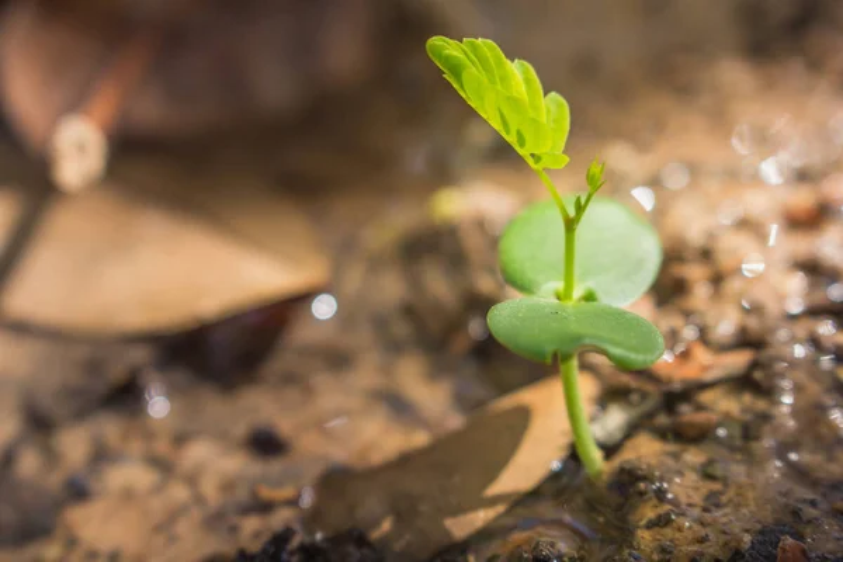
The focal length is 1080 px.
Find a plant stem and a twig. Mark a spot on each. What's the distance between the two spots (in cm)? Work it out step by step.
Plant stem: at (579, 419), depth: about 12.0 cm
Twig: at (97, 117), depth: about 20.0 cm
Offset across the image: about 9.0 cm
Depth offset = 20.0 - 12.0 = 8.0 cm
Straight-line distance = sqrt(offset across the image^2 + depth offset^2) = sqrt(9.0^2 + 8.0^2) = 12.0 cm
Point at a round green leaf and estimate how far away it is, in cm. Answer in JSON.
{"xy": [575, 332], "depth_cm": 10.7}
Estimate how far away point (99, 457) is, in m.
0.153
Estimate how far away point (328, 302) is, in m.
0.178
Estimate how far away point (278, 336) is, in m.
0.169
